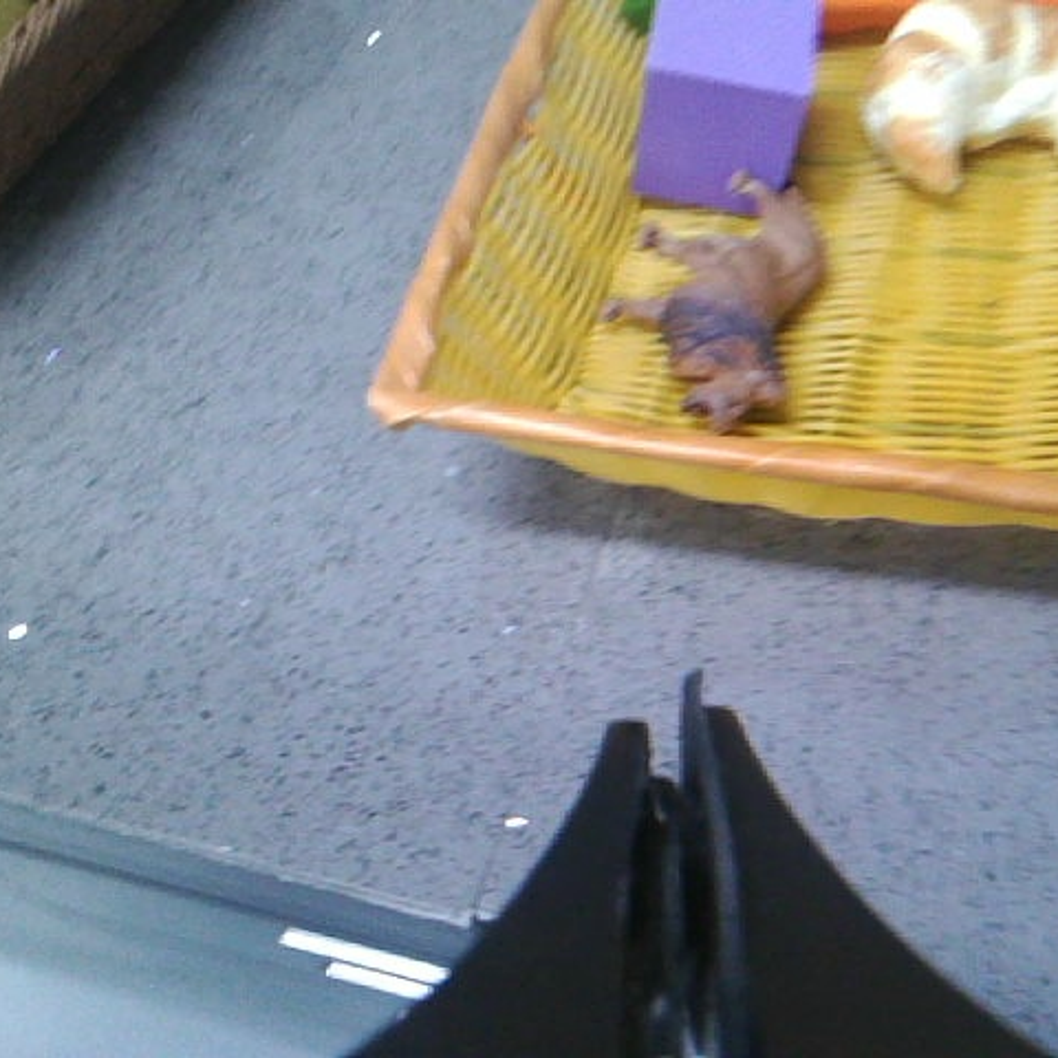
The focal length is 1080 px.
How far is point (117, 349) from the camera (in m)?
0.420
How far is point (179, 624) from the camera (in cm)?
35.3
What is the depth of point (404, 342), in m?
0.319
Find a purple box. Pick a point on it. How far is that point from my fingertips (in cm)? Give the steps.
Where the fingertips would meet: at (682, 801), depth ≈ 11.7 cm
Purple box: at (732, 65), depth ≈ 39.0 cm
Ahead = object depth − fingertip depth = 39.0 − 11.7 = 27.3 cm
Right of the fingertips ≈ 2.5 cm
Down from the fingertips ≈ -18.8 cm
Total distance = √(ahead² + right² + down²) = √(27.3² + 2.5² + (-18.8)²) = 33.2 cm
